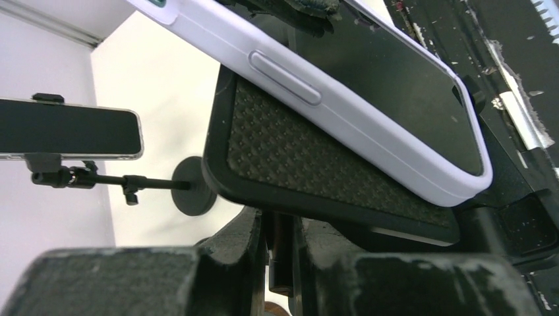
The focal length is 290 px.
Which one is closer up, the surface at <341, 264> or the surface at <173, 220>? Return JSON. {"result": "surface at <341, 264>"}
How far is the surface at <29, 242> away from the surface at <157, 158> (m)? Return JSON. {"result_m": 0.271}
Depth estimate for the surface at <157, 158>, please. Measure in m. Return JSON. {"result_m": 0.602}
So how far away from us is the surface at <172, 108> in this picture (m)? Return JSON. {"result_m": 0.594}
